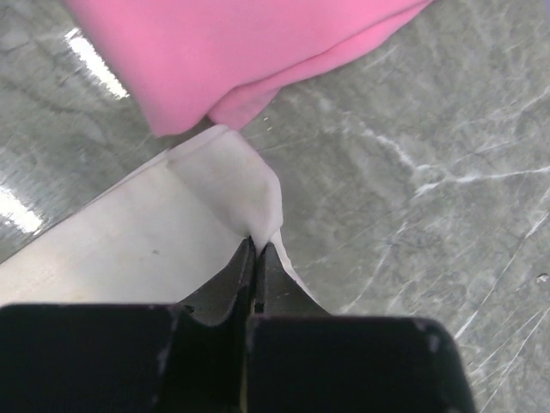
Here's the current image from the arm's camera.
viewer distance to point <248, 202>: 6 inches
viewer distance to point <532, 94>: 10 inches
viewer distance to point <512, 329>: 13 inches
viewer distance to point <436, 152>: 9 inches
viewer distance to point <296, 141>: 8 inches
